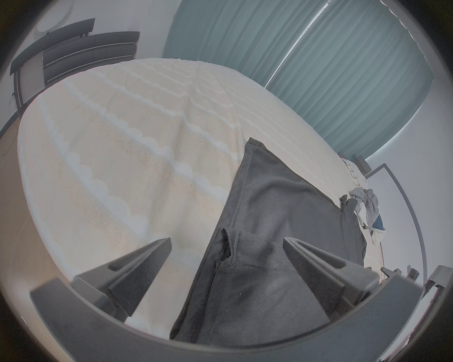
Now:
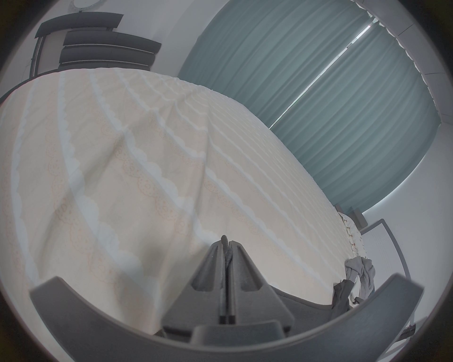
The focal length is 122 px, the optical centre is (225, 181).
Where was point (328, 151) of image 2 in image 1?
[324, 102]
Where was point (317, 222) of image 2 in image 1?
[316, 154]
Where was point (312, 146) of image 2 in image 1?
[309, 99]
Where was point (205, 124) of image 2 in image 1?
[222, 90]
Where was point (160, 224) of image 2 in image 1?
[227, 133]
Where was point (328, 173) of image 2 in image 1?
[327, 124]
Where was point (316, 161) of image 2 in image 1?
[314, 113]
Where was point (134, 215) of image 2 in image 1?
[215, 130]
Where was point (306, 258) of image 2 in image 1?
[309, 168]
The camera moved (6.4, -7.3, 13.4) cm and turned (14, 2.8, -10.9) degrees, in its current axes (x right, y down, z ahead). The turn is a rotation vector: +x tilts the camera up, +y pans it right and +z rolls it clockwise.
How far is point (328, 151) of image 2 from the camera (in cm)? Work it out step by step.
Match in image 1: (324, 102)
Lens distortion: too large to triangulate
Depth ≈ 107.2 cm
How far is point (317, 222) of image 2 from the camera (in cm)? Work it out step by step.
Match in image 1: (316, 154)
Lens distortion: too large to triangulate
Depth ≈ 36.4 cm
